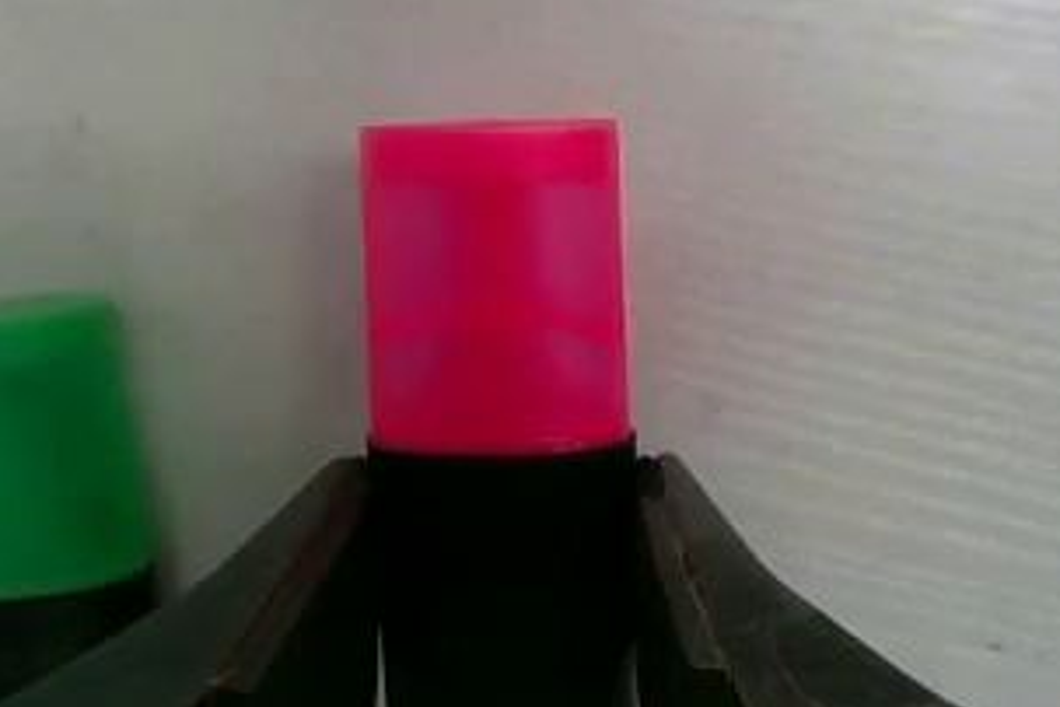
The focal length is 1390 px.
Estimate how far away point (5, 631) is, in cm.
15.3
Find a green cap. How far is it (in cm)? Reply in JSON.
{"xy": [12, 414], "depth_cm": 15.3}
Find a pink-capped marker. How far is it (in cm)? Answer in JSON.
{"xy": [502, 460], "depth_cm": 12.9}
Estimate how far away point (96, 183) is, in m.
0.166
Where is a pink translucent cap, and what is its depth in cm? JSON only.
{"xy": [495, 222], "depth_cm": 12.8}
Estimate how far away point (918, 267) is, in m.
0.162
